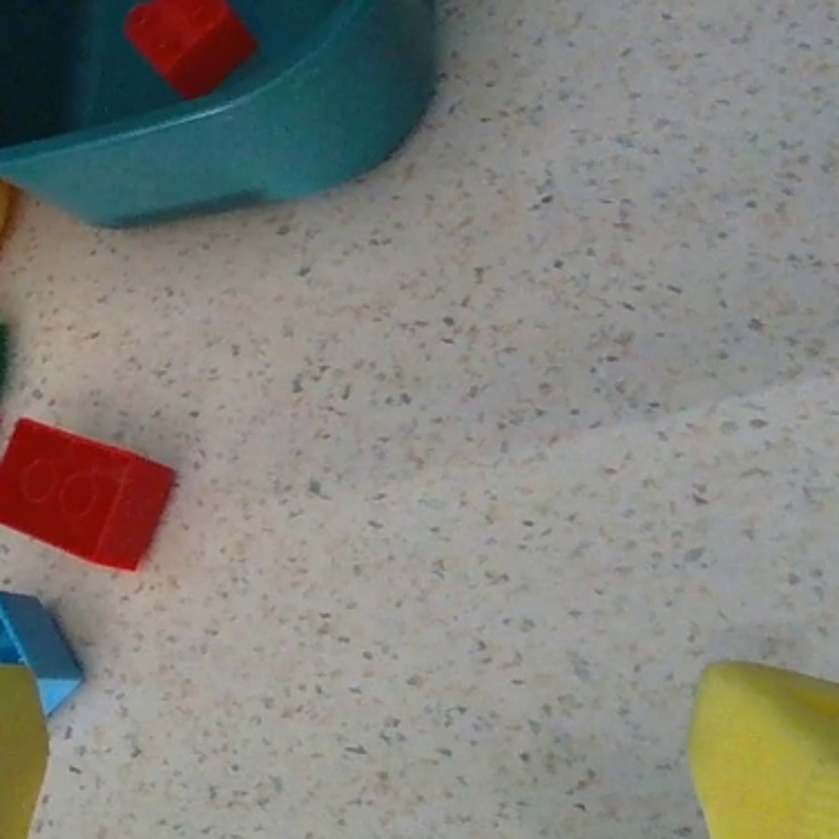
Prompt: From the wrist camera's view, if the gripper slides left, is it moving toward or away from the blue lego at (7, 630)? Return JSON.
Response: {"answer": "toward"}

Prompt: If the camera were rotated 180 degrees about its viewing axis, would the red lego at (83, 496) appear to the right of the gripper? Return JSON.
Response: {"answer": "yes"}

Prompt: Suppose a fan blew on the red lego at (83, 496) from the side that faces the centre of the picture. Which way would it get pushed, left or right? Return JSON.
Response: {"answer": "left"}

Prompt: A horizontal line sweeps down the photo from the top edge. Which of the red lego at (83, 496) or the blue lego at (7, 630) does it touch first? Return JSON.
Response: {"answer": "the red lego"}

